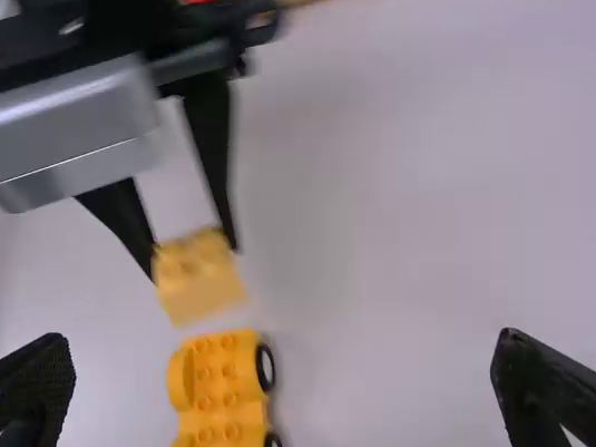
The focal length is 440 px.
side offset from the gripper to the yellow block at (198, 280): Left 3.2 cm
horizontal and vertical end effector correction for the dark wheel at (265, 358): Left 0.9 cm and down 13.9 cm
distance from fingertips to the yellow car: 17.6 cm
forward distance from the fingertips along the approach axis to the yellow block at (198, 280): 7.1 cm
